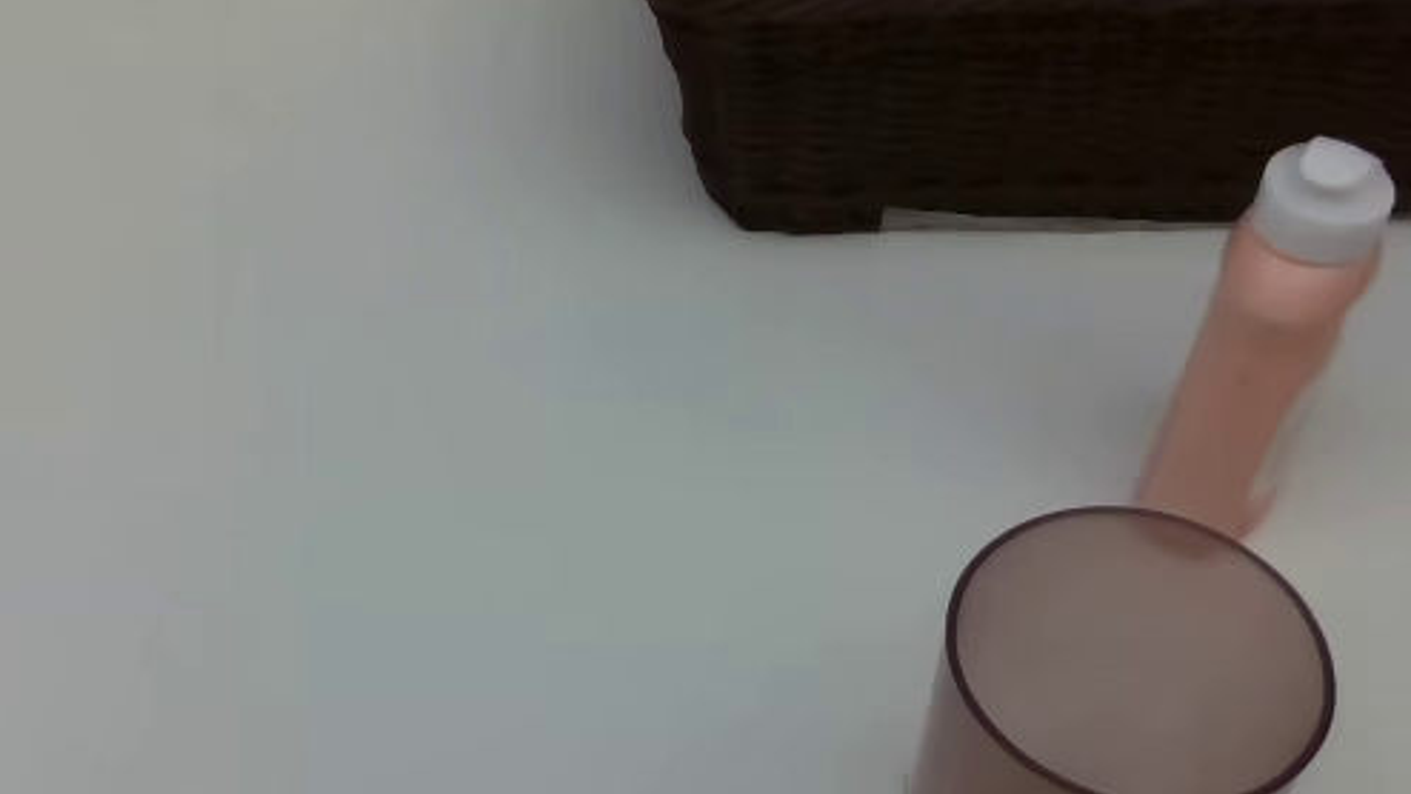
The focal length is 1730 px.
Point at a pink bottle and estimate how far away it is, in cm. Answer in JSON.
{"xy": [1303, 247], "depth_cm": 38.5}
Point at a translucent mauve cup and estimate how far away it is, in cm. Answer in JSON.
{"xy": [1132, 695], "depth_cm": 37.9}
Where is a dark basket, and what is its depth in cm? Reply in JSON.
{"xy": [929, 47], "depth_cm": 48.0}
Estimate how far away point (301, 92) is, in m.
0.608
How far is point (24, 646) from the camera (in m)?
0.455
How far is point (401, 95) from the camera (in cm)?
60.4
